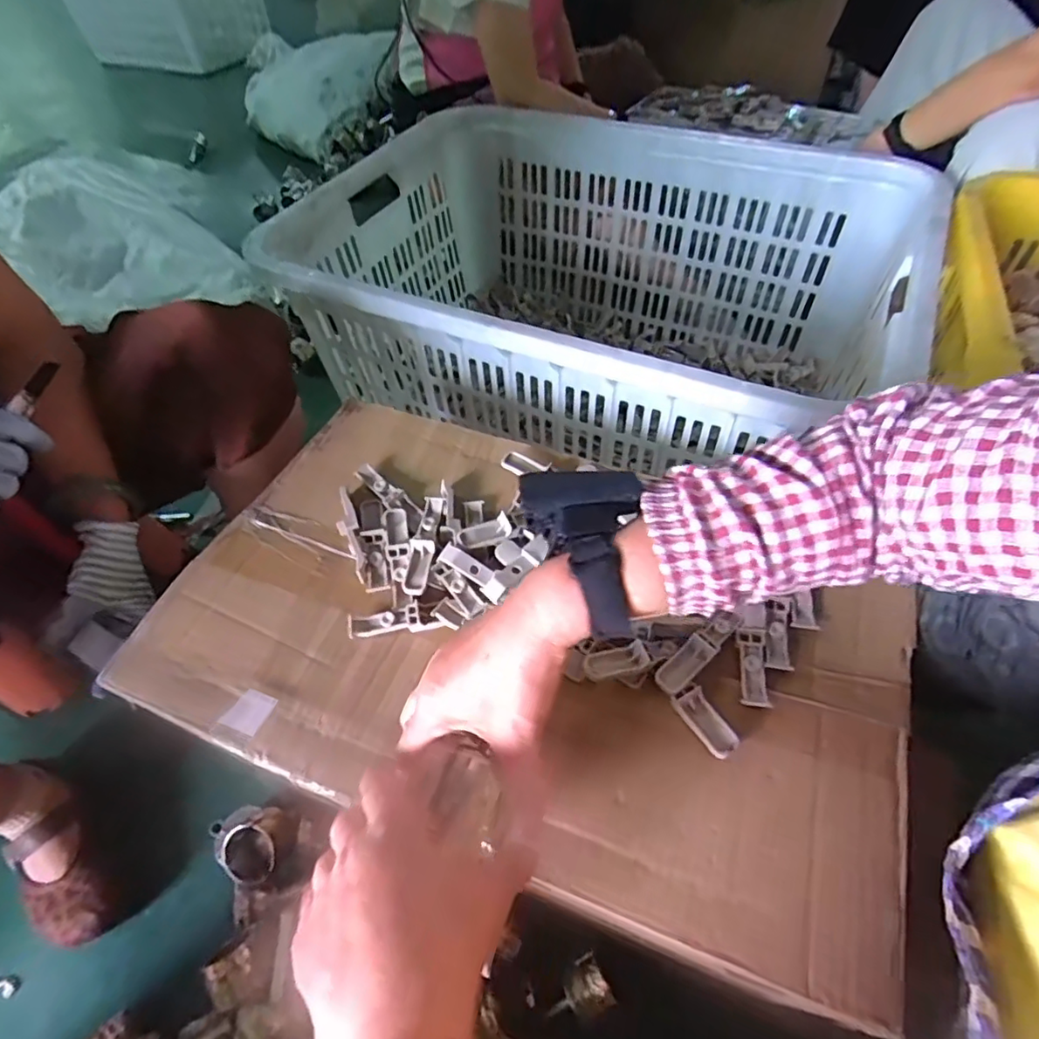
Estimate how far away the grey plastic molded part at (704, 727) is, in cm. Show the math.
Edge pixels: (682, 691), (730, 755)
True size ≈ 5.7 cm
Apparent size = √((730 - 682)² + (755 - 691)²) = 80 px
Focal length ≈ 570 px
Distance from the camera = focal length · true size / apparent size = 570 · 5.7 / 80 = 40.6 cm
